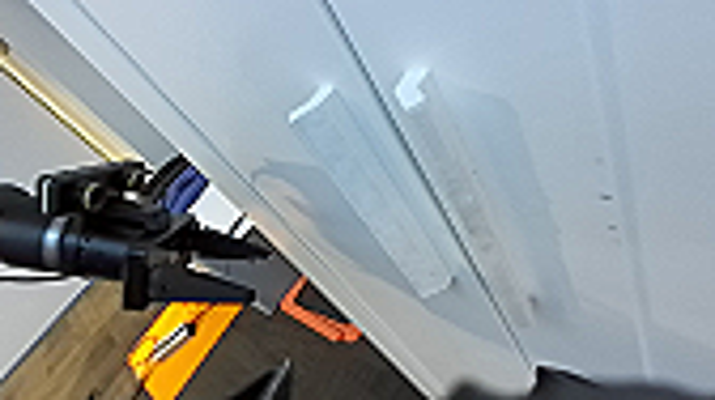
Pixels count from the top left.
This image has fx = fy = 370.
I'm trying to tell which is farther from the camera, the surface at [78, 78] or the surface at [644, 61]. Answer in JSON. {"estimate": "surface at [78, 78]"}
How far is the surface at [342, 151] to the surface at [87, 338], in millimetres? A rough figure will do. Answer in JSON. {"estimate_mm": 2810}
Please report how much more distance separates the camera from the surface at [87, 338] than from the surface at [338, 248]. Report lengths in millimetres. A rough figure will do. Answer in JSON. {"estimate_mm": 1873}
